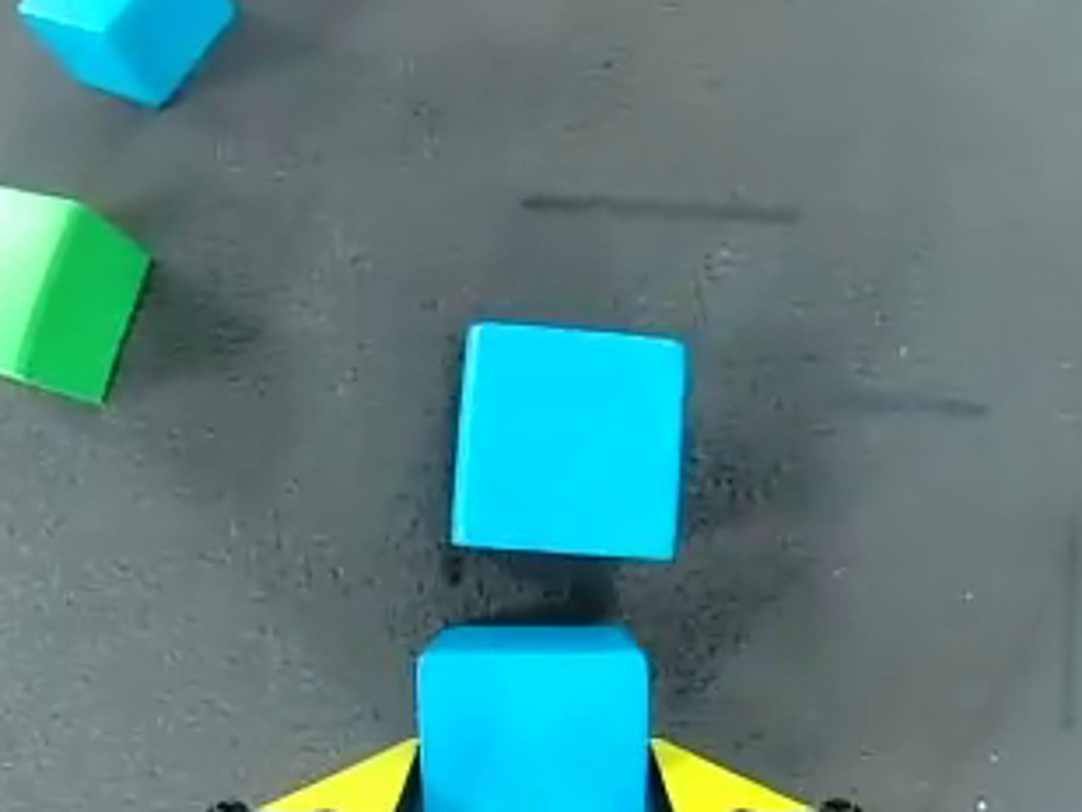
Which has fewer pixel columns between it and the image's left edge: the light-blue cube at pixel [526, 708] or the green cube at pixel [36, 281]?
The green cube.
If the arm carries something sideways from the light blue cube at pixel [576, 418] to the green cube at pixel [36, 281], which direction does it move across the picture, right or left?
Left.
